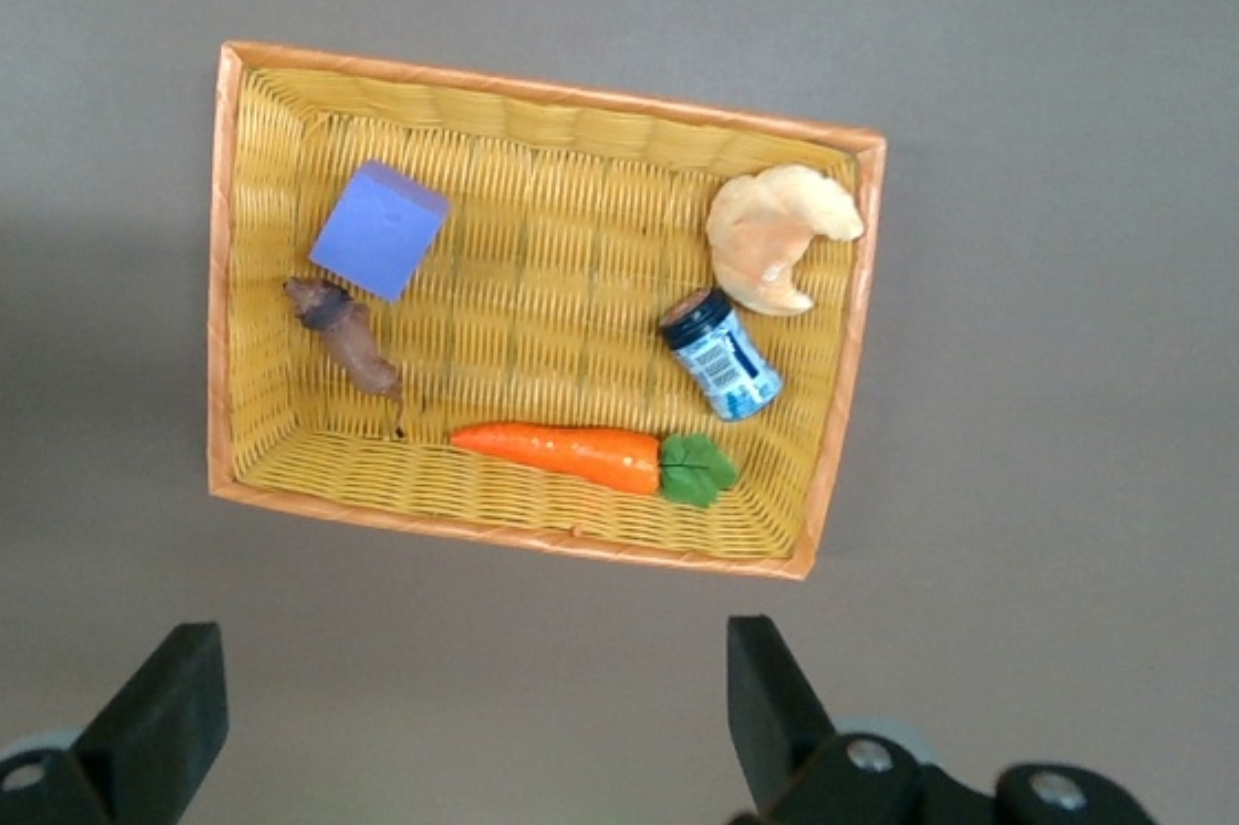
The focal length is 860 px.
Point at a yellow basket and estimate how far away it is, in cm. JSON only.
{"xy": [582, 189], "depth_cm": 56.1}
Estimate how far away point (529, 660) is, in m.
0.627
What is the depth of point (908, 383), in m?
0.585
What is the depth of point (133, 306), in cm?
58.9
